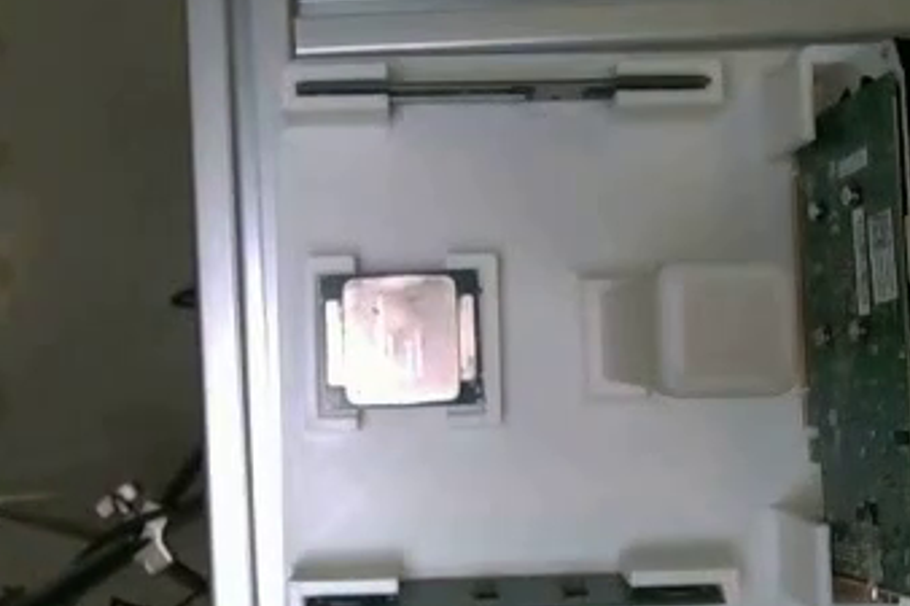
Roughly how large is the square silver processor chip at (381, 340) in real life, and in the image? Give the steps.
Actual size ≈ 4.9 cm
Edges: (324, 343), (474, 336)
Apparent size = sqrt((474 - 324)^2 + (343 - 336)^2) = 150 px
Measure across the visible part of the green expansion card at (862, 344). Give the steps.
Actual size ≈ 14.7 cm
Edges: (849, 92), (875, 589)
Apparent size = sqrt((875 - 849)^2 + (589 - 92)^2) = 498 px
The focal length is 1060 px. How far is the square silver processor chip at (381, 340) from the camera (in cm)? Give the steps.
Depth = focal length * actual size / apparent size = 1060 * 4.9 / 150 = 34.6 cm
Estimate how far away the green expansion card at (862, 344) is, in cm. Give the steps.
Depth = focal length * actual size / apparent size = 1060 * 14.7 / 498 = 31.3 cm
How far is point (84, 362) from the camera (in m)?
1.227
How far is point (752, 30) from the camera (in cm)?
37.6
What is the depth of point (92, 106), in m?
1.240
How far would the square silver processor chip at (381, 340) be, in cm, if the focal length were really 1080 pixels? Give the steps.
Depth = focal length * actual size / apparent size = 1080 * 4.9 / 150 = 35.3 cm
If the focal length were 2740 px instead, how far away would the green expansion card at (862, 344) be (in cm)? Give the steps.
Depth = focal length * actual size / apparent size = 2740 * 14.7 / 498 = 80.9 cm
